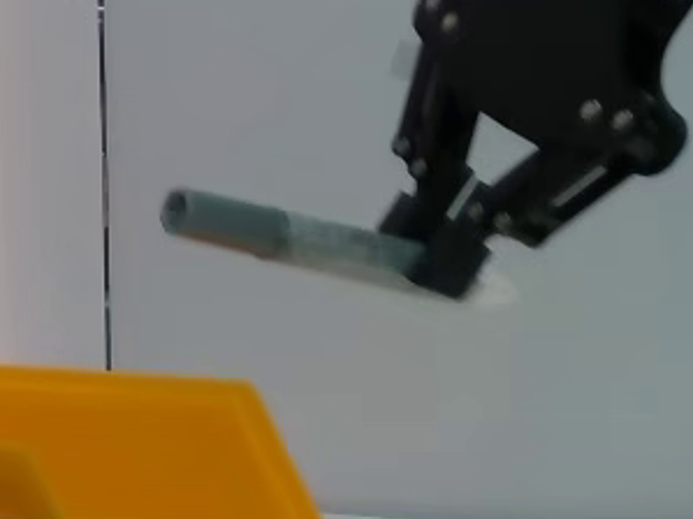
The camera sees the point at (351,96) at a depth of 79.8 cm.
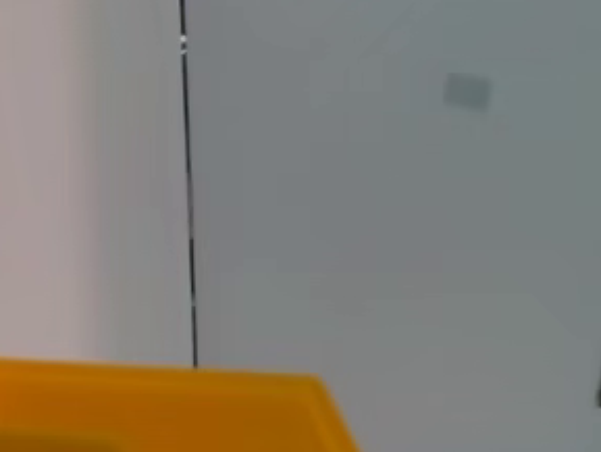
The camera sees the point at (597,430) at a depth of 76.7 cm.
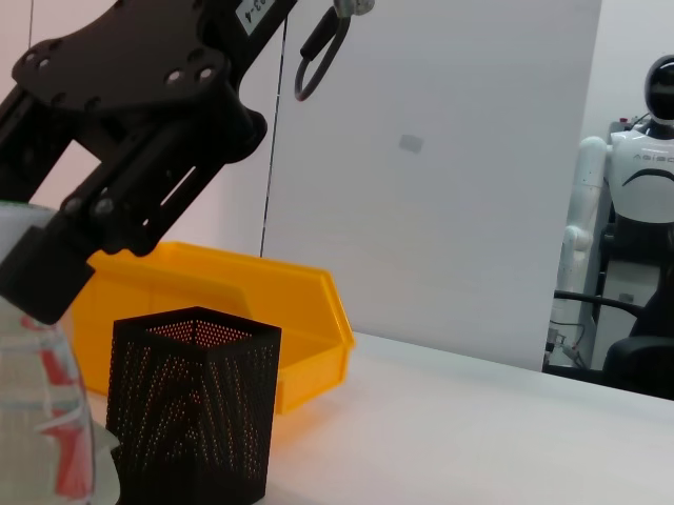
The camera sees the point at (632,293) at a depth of 233.0 cm.
